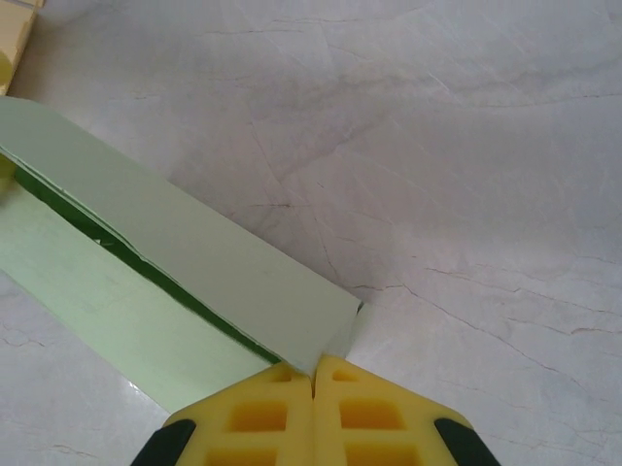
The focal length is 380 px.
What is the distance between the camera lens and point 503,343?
0.207 metres

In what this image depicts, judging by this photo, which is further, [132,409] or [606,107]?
[132,409]

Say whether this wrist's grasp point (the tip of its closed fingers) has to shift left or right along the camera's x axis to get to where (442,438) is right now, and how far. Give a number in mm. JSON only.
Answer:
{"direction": "right", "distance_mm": 19}

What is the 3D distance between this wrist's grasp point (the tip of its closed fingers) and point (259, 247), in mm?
52

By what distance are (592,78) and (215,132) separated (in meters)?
0.219

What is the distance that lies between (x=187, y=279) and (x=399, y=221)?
145 mm

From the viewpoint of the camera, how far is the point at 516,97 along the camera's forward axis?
21.3 centimetres

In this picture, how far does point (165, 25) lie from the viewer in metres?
0.255

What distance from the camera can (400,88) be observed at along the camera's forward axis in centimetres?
22.5

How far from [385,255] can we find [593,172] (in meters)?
0.120

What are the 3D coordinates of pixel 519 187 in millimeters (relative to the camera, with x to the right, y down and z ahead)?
(118, -26, 210)

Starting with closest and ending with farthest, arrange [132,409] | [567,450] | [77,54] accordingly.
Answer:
[567,450] < [132,409] < [77,54]

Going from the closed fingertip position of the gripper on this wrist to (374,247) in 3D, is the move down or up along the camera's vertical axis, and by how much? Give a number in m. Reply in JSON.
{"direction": "up", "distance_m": 0.028}

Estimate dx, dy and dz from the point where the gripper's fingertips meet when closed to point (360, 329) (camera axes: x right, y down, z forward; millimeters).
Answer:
(30, 20, 129)

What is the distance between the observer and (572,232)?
8.05 inches

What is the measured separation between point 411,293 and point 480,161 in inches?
3.32

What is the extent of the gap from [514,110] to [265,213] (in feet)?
0.507

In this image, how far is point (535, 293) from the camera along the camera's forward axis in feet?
0.676

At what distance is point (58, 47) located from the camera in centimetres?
26.9

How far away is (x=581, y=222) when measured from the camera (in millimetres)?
204

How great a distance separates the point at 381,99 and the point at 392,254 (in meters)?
0.092

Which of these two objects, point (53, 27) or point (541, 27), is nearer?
point (541, 27)

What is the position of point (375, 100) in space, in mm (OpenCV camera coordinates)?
(41, -80, 227)

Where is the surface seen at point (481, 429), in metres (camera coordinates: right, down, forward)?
(0.096, 0.107, 0.207)

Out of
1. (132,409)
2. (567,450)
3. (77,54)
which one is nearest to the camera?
(567,450)

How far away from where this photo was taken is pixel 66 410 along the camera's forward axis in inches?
9.92
